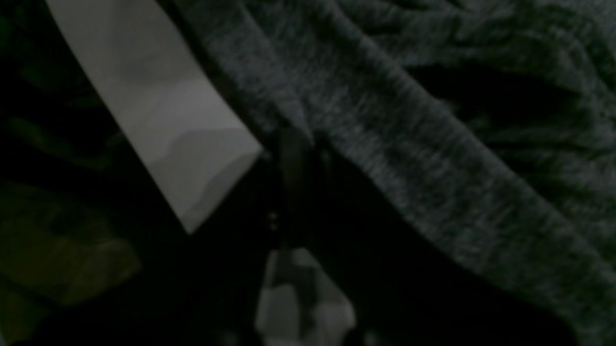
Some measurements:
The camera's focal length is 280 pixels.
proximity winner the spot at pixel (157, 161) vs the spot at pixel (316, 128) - the spot at pixel (316, 128)
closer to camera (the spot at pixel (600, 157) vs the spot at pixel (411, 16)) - the spot at pixel (600, 157)
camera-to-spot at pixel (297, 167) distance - 10 cm
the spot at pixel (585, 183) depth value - 9 cm
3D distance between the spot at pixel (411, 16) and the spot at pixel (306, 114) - 6 cm
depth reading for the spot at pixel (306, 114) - 12 cm
